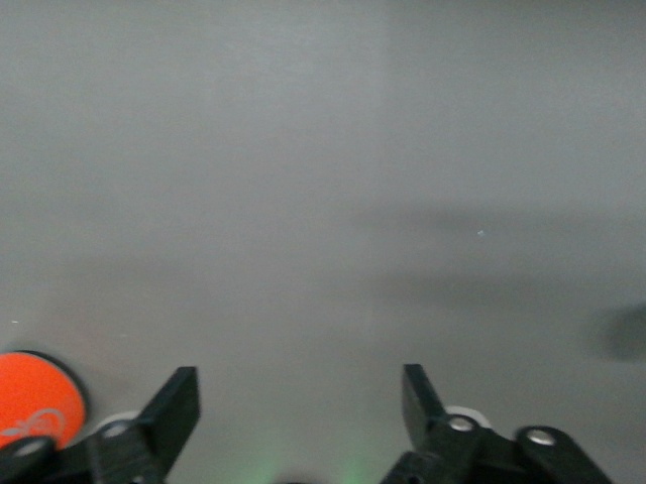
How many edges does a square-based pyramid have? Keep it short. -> Eight edges
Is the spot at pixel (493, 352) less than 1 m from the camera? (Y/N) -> Y
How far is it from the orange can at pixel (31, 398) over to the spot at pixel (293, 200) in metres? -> 0.526 m
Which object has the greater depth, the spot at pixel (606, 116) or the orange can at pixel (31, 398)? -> The orange can at pixel (31, 398)
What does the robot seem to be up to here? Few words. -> Unclear, gripper open over a surface, holding nothing visible
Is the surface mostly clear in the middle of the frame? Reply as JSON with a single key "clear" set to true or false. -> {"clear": true}
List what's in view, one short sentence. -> A plain gray surface, a round orange object with a dark rim, two black gripper fingers and a dark blurry patch at the right edge.
